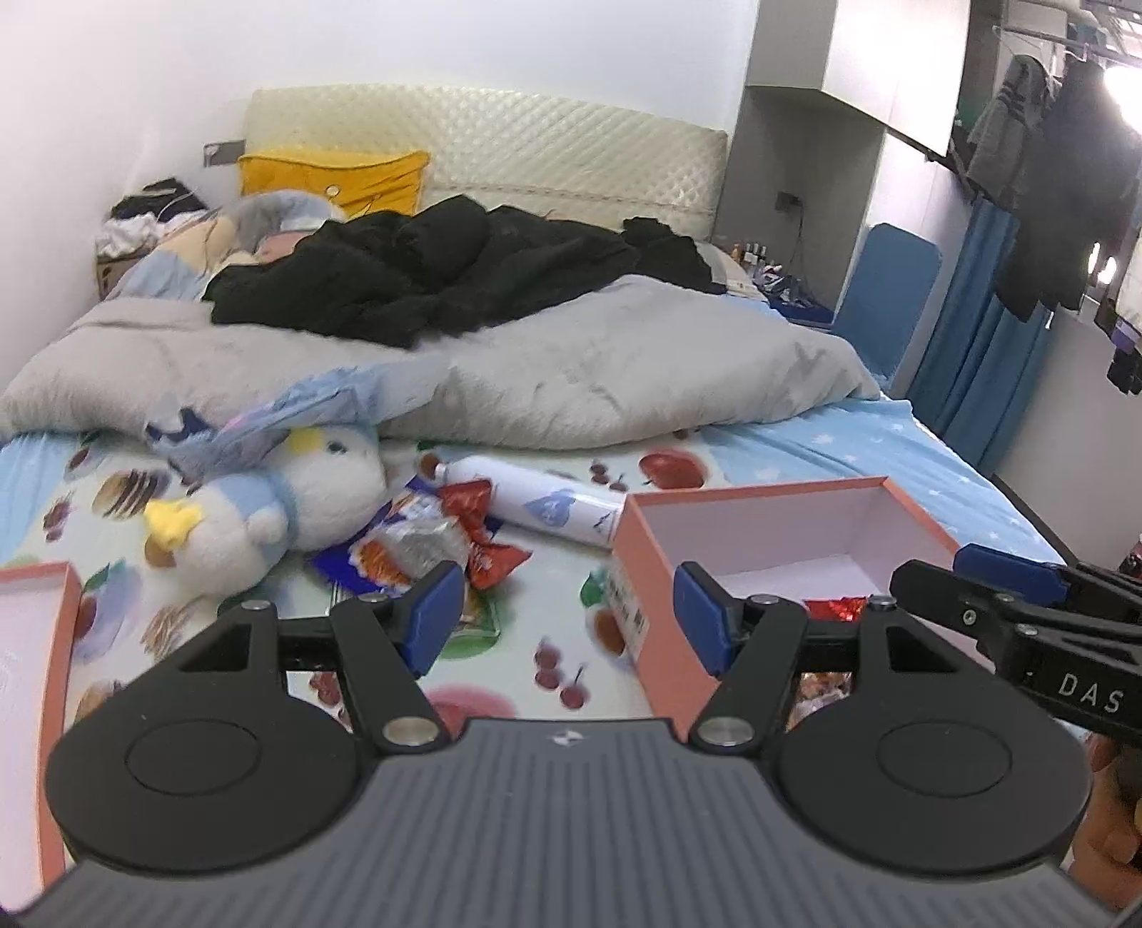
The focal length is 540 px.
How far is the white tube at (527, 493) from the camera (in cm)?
54.9
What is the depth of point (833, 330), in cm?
189.4
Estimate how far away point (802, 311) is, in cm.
186.5
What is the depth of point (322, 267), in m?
0.690
